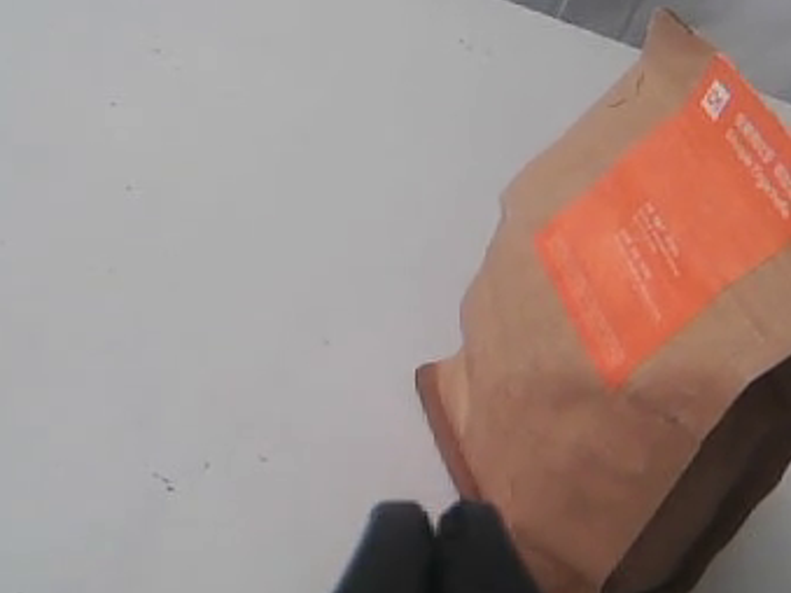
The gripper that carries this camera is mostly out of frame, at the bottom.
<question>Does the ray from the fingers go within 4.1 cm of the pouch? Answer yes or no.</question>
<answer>no</answer>
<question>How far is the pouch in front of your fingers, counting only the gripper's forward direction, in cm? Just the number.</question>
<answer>20.3</answer>
